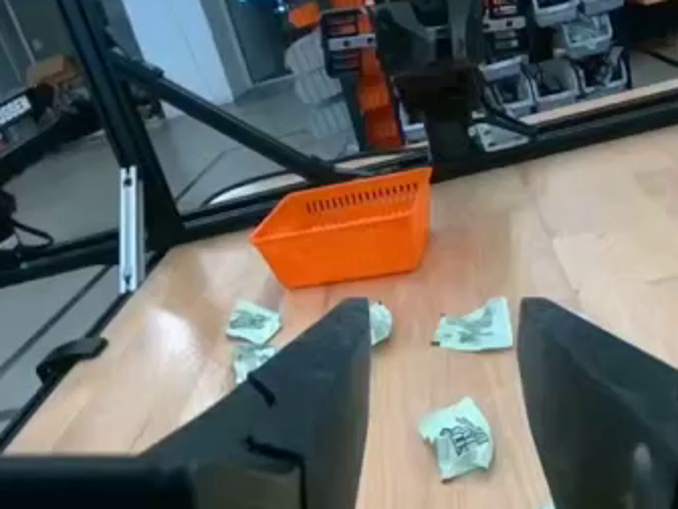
width across the pale green paper packet at [453, 429]: 31 mm
distance camera to the orange tray at [342, 231]: 539 mm
depth at the pale green paper packet at [453, 429]: 353 mm
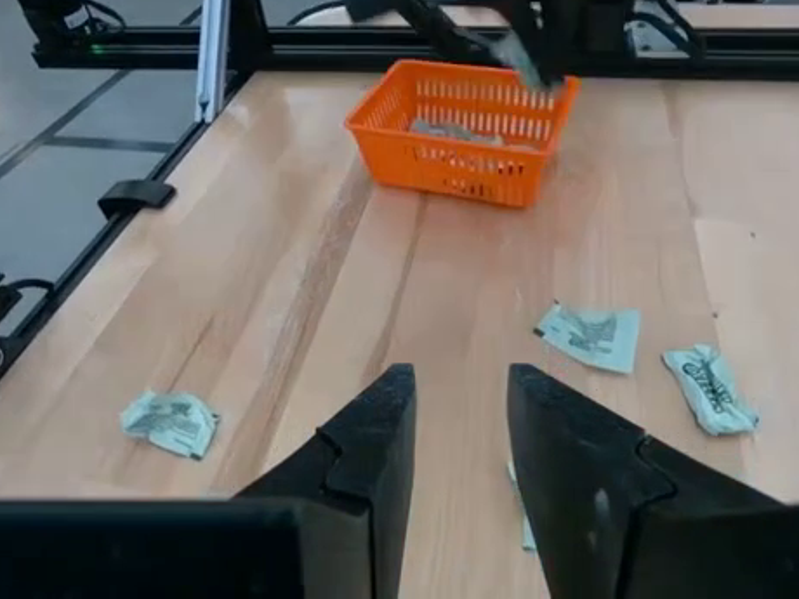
distance camera to the orange tray: 465 mm
depth at the pale green paper packet at [700, 370]: 301 mm
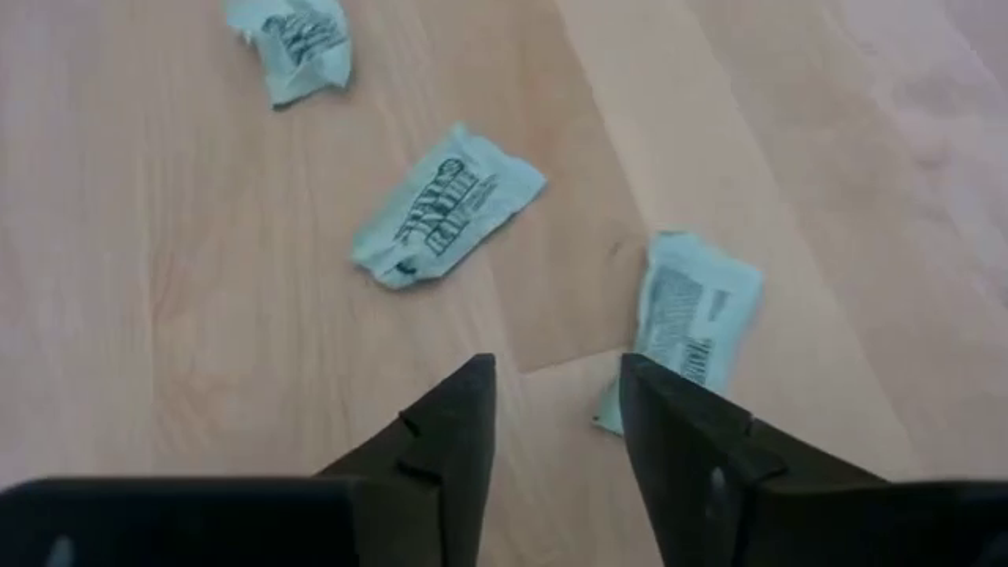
distance camera to the pale green paper packet at [470, 186]: 157 mm
